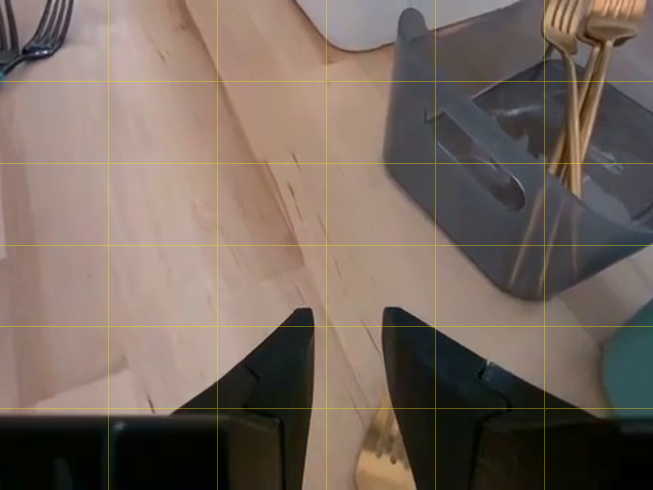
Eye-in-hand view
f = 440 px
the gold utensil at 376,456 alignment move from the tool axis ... 15mm to the right, 87mm down
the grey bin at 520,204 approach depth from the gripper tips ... 89mm
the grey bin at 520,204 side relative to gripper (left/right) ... right
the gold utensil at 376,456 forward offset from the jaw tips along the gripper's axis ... 42mm
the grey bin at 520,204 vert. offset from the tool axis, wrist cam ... 6mm up
